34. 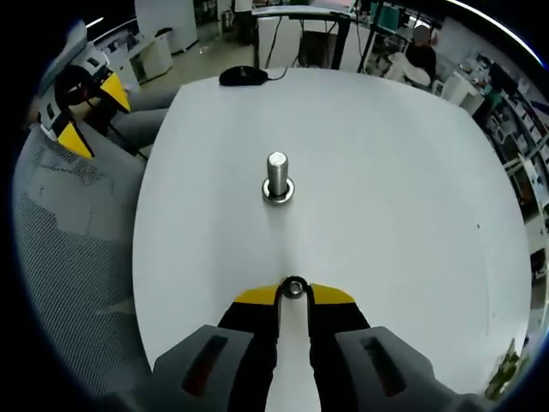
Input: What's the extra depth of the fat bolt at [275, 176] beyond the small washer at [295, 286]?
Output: 1.6 in
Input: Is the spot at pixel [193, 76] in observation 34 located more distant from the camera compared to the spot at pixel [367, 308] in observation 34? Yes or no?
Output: yes
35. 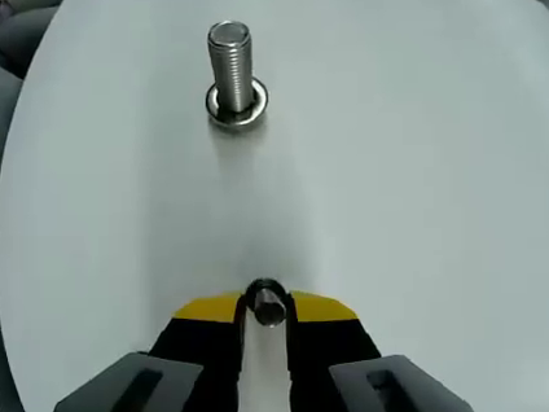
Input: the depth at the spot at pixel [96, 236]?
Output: 5.4 in
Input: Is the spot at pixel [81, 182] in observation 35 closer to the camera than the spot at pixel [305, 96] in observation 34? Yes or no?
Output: yes
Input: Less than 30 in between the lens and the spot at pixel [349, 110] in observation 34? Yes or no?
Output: yes
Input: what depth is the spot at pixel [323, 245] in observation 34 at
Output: 7.5 in
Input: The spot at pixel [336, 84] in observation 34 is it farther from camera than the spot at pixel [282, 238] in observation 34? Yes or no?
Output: yes
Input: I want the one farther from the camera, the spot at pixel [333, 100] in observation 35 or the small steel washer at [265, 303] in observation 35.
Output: the spot at pixel [333, 100] in observation 35
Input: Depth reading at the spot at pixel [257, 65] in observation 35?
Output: 6.7 in
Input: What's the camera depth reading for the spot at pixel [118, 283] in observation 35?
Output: 5.2 in
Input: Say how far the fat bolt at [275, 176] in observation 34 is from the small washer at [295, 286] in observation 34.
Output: 3.8 in
